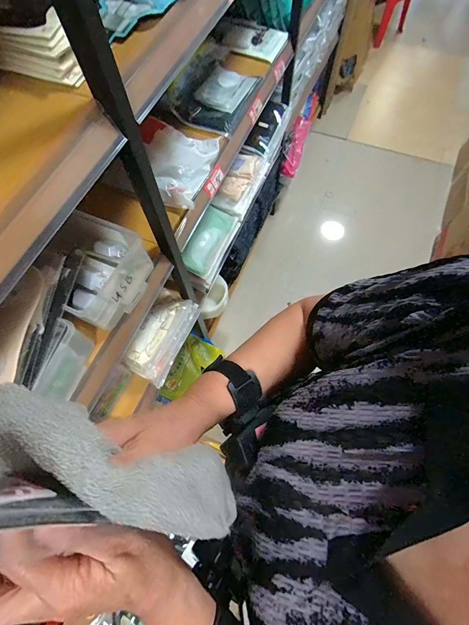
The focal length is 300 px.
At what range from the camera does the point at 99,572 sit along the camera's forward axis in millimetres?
188

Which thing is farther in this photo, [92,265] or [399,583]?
[92,265]

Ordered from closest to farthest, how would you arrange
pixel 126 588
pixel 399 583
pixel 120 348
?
pixel 399 583 → pixel 126 588 → pixel 120 348

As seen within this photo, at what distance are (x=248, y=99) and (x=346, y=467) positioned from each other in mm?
1036

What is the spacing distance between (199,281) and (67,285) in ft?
1.69

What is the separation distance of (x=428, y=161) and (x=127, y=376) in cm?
241.5

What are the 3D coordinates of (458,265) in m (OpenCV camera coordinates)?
(0.155, -0.033, 0.209)

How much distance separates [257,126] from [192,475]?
1354 mm

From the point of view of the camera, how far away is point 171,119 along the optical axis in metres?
0.90

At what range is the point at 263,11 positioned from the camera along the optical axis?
3.549ft

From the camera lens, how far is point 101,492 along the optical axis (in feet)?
0.53

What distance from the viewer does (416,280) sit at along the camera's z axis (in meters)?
0.23

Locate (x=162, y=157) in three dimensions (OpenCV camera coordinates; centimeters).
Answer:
(-18.1, -38.8, 75.5)

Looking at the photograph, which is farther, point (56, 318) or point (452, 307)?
point (56, 318)

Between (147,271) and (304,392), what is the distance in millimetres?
495

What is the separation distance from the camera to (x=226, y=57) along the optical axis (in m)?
1.01

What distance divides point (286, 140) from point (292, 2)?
0.58 m

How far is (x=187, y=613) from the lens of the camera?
22.0 cm

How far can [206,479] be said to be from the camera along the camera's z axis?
0.701ft

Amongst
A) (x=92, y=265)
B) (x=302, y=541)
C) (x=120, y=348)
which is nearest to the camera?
(x=302, y=541)

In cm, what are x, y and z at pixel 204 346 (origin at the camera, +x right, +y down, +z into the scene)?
(-13.0, 14.9, 132.4)

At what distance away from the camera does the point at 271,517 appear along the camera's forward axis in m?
0.24

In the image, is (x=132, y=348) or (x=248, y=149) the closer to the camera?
(x=132, y=348)
